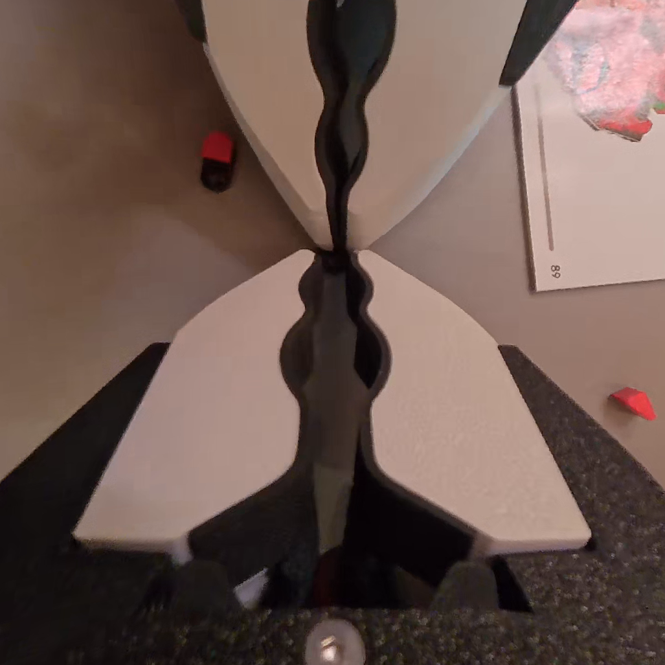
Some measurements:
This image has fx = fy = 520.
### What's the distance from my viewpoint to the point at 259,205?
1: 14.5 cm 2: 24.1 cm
1

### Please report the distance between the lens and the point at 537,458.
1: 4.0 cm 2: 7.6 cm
2

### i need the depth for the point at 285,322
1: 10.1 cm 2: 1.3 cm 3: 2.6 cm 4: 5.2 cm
1

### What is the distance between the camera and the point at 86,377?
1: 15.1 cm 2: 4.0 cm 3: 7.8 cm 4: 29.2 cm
1

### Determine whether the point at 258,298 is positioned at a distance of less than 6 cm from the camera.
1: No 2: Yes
1

